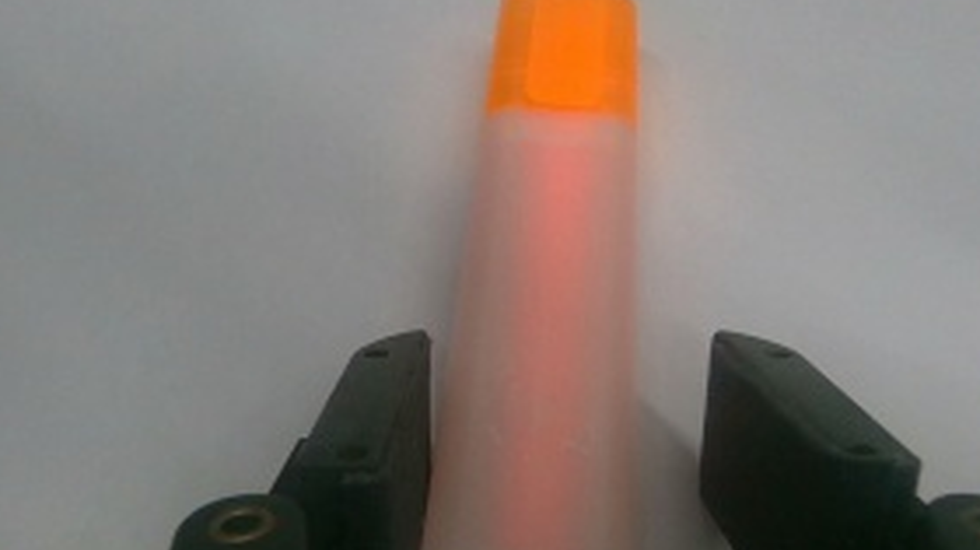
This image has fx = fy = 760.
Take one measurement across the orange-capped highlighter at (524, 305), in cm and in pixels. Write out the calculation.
Physical size ≈ 2.5 cm
Opposite edges: (460, 301), (631, 314)
Size in the image = √((631 - 460)² + (314 - 301)²) = 171 px
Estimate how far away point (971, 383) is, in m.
0.118
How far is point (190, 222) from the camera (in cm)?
13.4
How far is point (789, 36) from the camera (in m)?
0.159
